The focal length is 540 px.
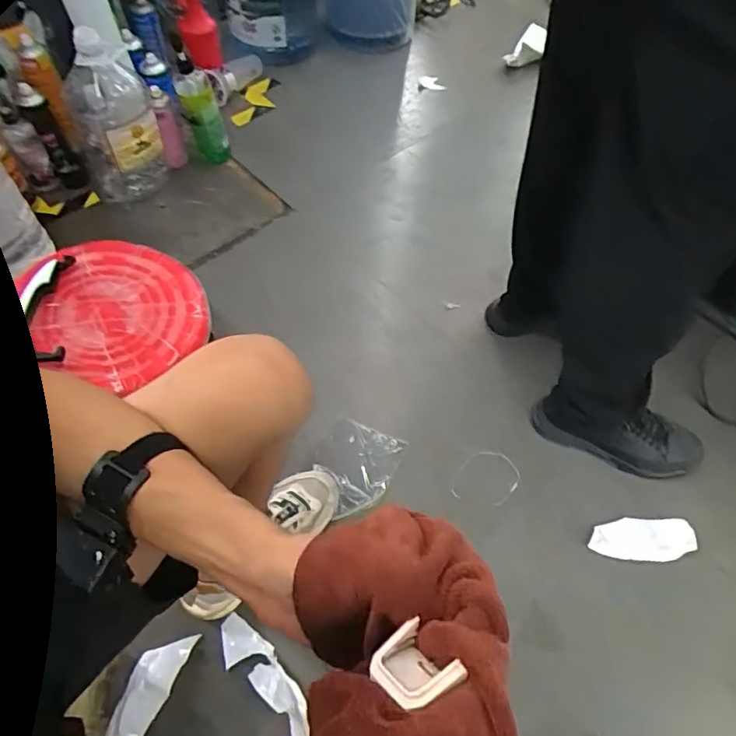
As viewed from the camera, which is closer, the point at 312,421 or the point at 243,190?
the point at 312,421

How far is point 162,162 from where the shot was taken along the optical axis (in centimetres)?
126.1

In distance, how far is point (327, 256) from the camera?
1197 millimetres

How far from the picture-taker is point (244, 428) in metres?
0.45

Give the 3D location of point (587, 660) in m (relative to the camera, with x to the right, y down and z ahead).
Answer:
(0.311, 0.416, 0.772)

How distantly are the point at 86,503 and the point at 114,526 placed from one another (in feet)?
0.08

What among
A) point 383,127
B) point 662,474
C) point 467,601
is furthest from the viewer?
point 383,127

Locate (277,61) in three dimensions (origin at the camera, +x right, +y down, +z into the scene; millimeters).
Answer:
(-254, -857, 1522)

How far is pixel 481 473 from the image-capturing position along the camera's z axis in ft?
3.08

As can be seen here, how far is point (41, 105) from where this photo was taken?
1.14 metres

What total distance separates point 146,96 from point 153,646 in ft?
3.40

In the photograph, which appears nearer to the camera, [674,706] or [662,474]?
[674,706]

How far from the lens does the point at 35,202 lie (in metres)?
1.17

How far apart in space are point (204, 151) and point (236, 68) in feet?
1.01

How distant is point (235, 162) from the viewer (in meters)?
1.31

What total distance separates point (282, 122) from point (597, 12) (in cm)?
87.9

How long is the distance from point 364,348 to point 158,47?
93.6cm

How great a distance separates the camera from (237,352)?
42.8 centimetres

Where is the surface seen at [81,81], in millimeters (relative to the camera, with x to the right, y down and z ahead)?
(-569, -569, 1079)

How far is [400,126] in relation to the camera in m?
1.42

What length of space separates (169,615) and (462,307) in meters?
0.76

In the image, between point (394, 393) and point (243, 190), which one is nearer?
point (394, 393)

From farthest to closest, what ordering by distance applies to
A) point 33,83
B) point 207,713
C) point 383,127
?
point 383,127 > point 33,83 > point 207,713
